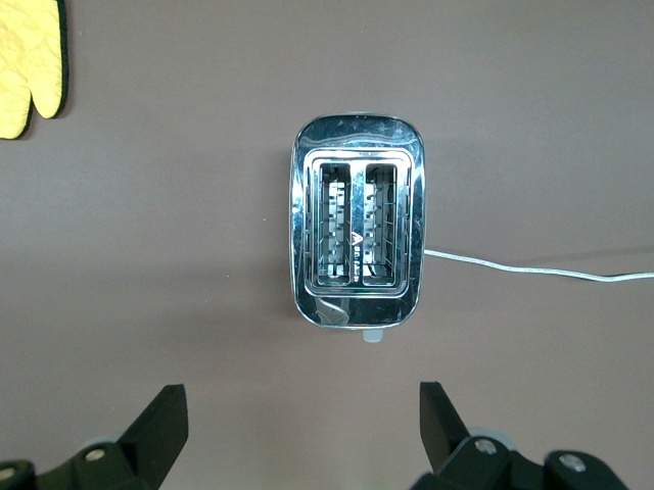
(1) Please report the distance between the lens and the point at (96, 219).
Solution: It's roughly 0.633 meters from the lens.
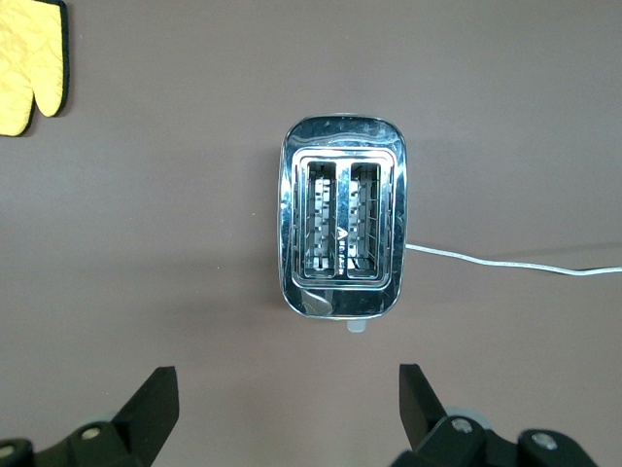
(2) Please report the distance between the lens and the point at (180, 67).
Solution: It's roughly 0.608 meters from the lens.
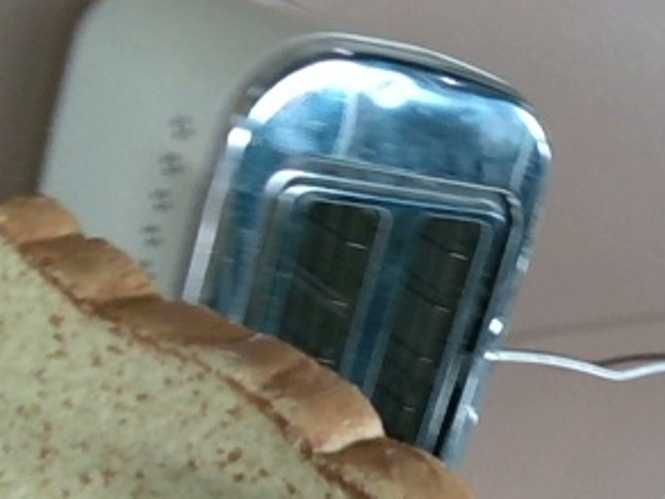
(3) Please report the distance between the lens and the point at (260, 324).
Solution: It's roughly 0.313 meters from the lens.
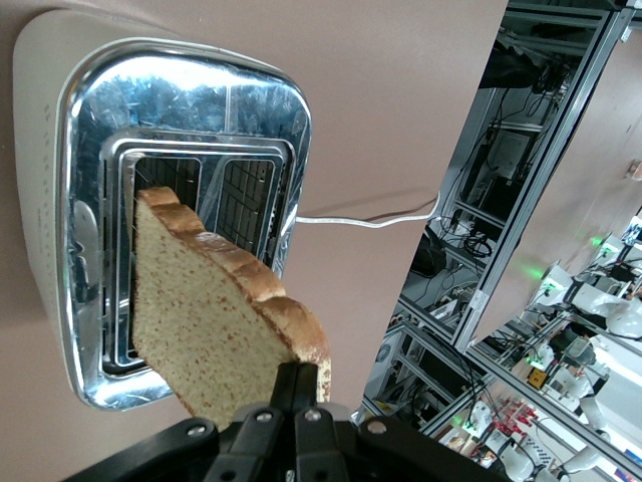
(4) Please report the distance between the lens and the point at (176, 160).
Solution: It's roughly 0.214 meters from the lens.
